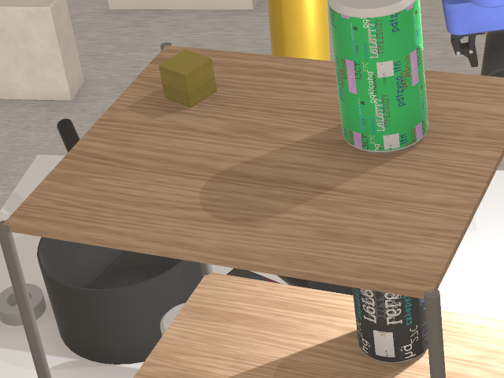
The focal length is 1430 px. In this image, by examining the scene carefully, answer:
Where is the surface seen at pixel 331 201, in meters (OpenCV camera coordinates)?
(0.058, 0.009, 1.035)

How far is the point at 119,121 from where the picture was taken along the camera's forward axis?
45.99 inches

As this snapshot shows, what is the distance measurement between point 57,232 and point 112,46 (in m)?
3.243

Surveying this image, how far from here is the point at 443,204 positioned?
1.014 m

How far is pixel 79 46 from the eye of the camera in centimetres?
427.4

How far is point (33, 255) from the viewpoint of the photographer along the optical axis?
6.305 feet

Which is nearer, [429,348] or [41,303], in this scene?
[429,348]

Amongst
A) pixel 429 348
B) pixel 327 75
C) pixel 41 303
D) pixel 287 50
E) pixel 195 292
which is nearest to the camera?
pixel 429 348

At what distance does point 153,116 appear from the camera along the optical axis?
1.168 metres

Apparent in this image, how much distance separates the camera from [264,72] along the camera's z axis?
1.205 metres

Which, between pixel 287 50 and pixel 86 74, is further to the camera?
pixel 86 74

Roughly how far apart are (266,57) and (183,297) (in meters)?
0.535

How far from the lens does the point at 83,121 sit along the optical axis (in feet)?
12.793

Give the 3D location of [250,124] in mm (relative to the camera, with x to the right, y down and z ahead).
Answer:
(-2, -51, 1138)

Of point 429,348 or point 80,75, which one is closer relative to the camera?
point 429,348

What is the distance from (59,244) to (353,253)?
2.840ft

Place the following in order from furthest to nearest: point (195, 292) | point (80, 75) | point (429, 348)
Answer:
point (80, 75), point (195, 292), point (429, 348)

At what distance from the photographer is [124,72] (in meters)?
4.104

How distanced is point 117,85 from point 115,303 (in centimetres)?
243.5

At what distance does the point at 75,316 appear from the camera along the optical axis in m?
1.688

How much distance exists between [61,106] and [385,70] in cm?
301.8

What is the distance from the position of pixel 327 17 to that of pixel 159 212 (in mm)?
507

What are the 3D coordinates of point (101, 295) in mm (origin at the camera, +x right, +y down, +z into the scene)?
(-174, 123, 1650)
